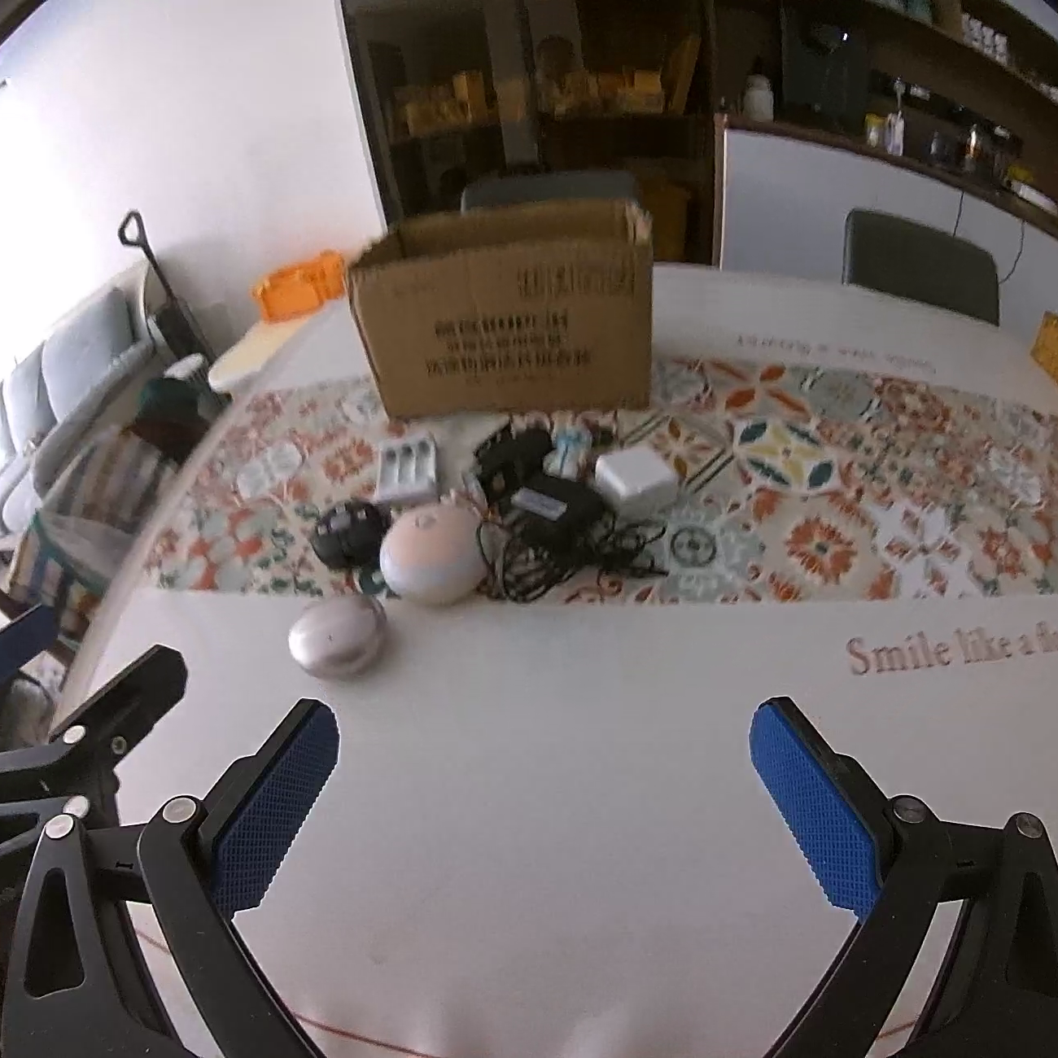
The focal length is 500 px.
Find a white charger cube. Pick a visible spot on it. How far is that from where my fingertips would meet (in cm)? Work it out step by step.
Where the fingertips would meet: at (548, 698), depth: about 12.9 cm
White charger cube: at (638, 483), depth: about 30.9 cm
Ahead = object depth - fingertip depth = 30.9 - 12.9 = 18.0 cm
Right of the fingertips: about 5.8 cm
Down from the fingertips: about -8.5 cm
Distance = sqrt(ahead^2 + right^2 + down^2) = sqrt(18.0^2 + 5.8^2 + (-8.5)^2) = 20.7 cm
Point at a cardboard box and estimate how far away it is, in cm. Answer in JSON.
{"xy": [516, 306], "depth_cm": 32.6}
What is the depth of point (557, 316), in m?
0.333
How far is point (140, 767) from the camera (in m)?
0.237
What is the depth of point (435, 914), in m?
0.190
